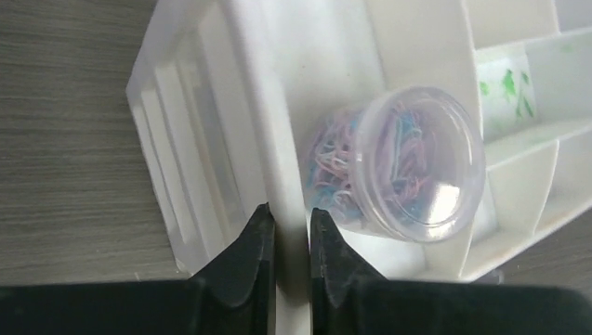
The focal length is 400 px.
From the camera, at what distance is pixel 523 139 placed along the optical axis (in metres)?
0.277

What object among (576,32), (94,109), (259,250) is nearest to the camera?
(259,250)

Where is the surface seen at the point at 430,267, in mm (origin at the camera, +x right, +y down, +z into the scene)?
(88, 66, 263)

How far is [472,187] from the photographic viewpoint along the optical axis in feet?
0.668

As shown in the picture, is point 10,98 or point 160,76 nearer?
point 160,76

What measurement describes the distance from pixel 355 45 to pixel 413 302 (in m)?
0.249

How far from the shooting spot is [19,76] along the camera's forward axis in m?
0.320

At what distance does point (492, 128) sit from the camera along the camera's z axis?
0.285 meters

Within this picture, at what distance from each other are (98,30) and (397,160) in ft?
0.959

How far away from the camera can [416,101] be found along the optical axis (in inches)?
8.02

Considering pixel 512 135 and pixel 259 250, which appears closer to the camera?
pixel 259 250

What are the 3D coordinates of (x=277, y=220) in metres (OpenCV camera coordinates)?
(-0.006, 0.017, 0.127)

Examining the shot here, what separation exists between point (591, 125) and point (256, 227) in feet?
0.900

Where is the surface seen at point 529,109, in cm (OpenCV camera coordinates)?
(17.7, -4.4, 30.2)

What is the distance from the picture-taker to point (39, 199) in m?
0.316

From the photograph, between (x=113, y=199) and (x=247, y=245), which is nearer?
(x=247, y=245)

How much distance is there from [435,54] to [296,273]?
0.173 m

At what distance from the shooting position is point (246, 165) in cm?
15.5

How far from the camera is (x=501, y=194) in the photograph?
29.1cm

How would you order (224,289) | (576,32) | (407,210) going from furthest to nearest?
(576,32)
(407,210)
(224,289)

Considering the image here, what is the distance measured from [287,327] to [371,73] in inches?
7.22

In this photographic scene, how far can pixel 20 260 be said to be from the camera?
1.003 ft

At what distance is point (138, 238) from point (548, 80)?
351 millimetres
